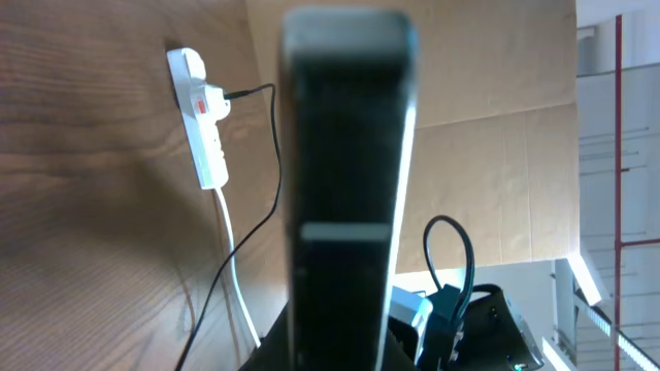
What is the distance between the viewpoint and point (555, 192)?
0.877m

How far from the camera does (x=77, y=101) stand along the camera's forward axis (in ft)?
1.025

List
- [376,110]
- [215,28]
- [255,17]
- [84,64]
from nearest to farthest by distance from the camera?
[376,110]
[84,64]
[215,28]
[255,17]

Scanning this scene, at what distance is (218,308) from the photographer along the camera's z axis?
1.699 feet

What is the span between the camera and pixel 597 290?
2965 millimetres

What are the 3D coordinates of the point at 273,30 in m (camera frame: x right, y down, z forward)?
(-0.157, -0.414, 0.887)

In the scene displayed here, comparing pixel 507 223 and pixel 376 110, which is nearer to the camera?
pixel 376 110

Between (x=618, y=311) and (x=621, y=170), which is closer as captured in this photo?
(x=621, y=170)

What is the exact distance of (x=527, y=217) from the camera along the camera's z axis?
0.901 metres

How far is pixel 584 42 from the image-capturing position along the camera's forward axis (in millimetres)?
2917

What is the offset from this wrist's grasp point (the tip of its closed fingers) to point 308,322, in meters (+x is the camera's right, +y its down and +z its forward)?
(-0.003, -0.010, -0.038)

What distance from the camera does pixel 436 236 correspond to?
0.929 meters

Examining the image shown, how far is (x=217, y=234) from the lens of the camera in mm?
553

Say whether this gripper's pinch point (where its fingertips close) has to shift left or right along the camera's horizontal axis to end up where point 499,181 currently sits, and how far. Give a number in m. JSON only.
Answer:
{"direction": "right", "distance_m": 0.445}

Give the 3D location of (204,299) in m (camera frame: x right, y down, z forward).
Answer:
(-0.186, 0.165, 0.485)

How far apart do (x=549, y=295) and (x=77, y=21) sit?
4346 millimetres

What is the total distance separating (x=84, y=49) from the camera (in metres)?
0.328

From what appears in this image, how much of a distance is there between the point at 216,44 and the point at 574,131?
87.1 cm

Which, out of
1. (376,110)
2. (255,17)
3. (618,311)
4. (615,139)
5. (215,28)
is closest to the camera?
(376,110)

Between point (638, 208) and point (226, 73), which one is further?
point (638, 208)

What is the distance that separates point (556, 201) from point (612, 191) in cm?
304.5

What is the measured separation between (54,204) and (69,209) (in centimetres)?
1.4

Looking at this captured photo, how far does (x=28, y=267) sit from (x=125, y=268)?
0.326ft

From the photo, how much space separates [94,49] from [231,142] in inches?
12.86

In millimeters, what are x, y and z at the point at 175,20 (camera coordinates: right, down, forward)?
(-243, -257, 514)

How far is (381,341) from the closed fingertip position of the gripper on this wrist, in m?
0.035

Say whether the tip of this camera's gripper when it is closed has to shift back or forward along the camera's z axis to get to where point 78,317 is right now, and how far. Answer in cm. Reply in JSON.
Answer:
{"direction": "forward", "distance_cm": 18.8}
